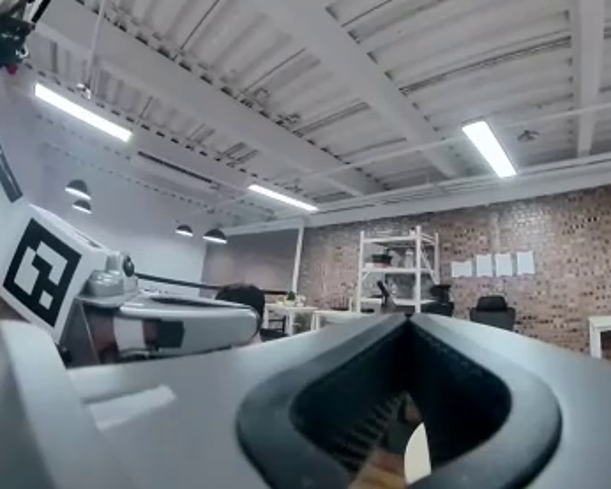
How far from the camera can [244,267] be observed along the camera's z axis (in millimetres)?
6737

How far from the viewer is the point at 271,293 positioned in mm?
5531

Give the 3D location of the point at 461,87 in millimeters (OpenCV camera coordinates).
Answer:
(1319, -1406, 1806)

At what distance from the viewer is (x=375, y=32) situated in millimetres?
1537

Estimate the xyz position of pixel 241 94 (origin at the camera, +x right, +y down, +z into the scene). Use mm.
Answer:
(-776, -1528, 2677)

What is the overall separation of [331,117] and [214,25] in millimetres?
1507

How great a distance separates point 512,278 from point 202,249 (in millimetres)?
6447

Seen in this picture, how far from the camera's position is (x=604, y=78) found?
3.270 feet

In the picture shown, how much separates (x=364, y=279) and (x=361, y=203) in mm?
1270

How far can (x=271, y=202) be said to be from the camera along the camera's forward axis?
569.4 cm

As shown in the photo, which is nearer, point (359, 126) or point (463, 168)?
point (359, 126)

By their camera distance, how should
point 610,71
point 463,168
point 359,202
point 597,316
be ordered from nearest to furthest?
point 610,71 < point 597,316 < point 463,168 < point 359,202

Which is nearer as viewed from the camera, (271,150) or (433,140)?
(433,140)

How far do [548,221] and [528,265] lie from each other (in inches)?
25.02

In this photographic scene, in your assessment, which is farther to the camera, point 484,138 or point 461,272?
point 461,272

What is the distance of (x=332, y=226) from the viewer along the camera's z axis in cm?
523.7

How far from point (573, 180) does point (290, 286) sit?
5.030m

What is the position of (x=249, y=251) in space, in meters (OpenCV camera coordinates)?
(-1.314, 0.177, 6.725)

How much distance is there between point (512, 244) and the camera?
2722mm

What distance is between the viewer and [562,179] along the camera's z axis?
2176 millimetres

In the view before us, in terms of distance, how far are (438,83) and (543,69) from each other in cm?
95.6

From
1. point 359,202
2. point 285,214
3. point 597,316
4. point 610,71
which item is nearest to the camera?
point 610,71

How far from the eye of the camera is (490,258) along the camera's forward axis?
2.954 meters
